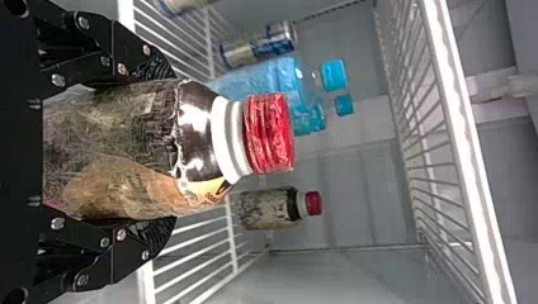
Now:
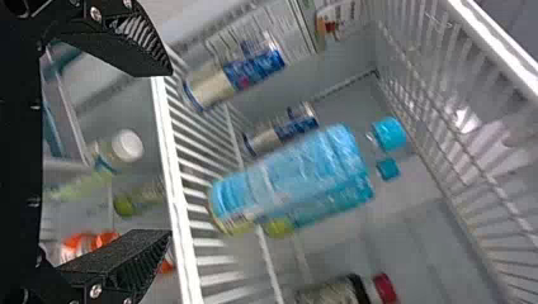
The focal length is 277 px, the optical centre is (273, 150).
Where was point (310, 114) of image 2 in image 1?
[287, 36]
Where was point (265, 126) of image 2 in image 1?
[243, 40]
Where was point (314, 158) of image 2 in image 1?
[259, 86]
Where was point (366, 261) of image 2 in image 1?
[315, 179]
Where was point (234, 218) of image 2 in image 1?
hidden
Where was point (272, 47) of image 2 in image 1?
out of view
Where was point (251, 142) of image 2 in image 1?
[226, 54]
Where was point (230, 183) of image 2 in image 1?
hidden
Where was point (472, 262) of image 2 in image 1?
[400, 196]
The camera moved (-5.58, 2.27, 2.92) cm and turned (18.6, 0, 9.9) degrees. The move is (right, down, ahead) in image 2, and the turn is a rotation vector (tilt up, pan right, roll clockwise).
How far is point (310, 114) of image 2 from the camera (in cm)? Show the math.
Same point in image 1: (287, 36)
Lens distortion: small
Corrected for the turn = (287, 36) rotated by (-18.6, 0, -9.9) degrees = (275, 131)
Shift in x = 275 − 310 = -35 px
Pixels from centre = 275 − 273 = 2 px
Depth = (focal length × move right − pixels from centre × move ahead) / shift = (277 × (-5.58) − 2 × 2.92) / (-35) = (-1545.66 − 5.84) / (-35) = -1551.5 / (-35) = 44.3 cm
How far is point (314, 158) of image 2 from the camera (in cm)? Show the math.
Same point in image 1: (259, 86)
Lens distortion: small
Corrected for the turn = (259, 86) rotated by (-18.6, 0, -9.9) degrees = (256, 180)
Shift in x = 256 − 314 = -58 px
Pixels from centre = 256 − 273 = -17 px
Depth = (focal length × move right − pixels from centre × move ahead) / shift = (277 × (-5.58) − (-17) × 2.92) / (-58) = (-1545.66 − (-49.64)) / (-58) = -1496.02 / (-58) = 25.8 cm
